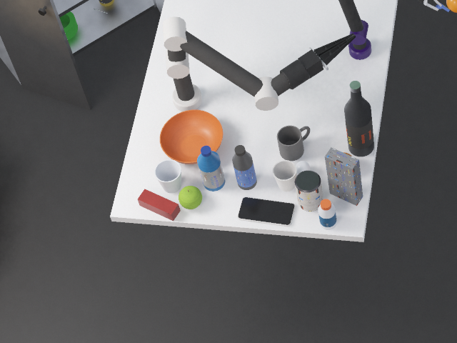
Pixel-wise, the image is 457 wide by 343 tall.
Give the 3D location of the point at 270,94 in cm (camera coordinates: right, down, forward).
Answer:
(12.1, -21.9, 404.8)

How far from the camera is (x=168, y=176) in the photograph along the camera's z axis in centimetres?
417.2

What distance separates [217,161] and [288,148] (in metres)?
0.218

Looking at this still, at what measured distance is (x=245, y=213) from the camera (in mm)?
4070

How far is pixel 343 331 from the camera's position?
4506 mm

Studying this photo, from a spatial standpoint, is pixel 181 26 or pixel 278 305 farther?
pixel 278 305

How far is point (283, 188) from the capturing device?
160.77 inches

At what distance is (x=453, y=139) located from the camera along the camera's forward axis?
15.893ft

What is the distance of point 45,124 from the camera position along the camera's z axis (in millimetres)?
5116

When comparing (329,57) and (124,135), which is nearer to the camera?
(329,57)

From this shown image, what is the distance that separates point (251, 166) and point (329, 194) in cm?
23.9

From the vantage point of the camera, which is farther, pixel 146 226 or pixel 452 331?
pixel 146 226

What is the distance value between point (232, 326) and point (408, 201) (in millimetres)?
730

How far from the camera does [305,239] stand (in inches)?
185.41

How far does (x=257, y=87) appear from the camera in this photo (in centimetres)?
406.0

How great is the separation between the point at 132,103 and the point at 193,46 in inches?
43.68

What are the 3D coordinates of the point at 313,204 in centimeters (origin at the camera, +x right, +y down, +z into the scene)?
(24.0, 9.2, 401.7)
